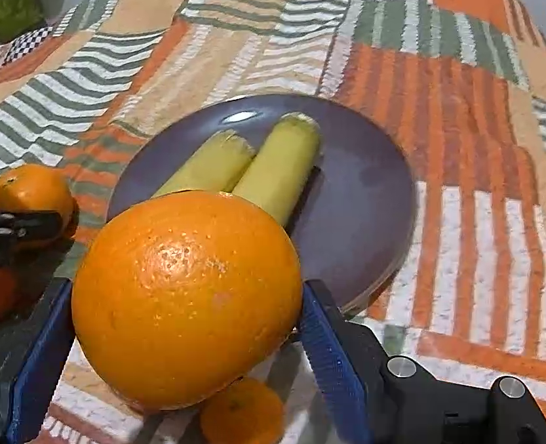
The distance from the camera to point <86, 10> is 47.7 centimetres.
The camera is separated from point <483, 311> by 19.4 centimetres.
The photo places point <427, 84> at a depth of 33.9 centimetres.
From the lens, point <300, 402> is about 17.1 centimetres away.
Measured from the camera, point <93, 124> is 33.6 centimetres away.
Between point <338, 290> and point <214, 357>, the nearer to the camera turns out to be point <214, 357>.
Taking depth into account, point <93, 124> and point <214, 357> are 30.9 centimetres apart.
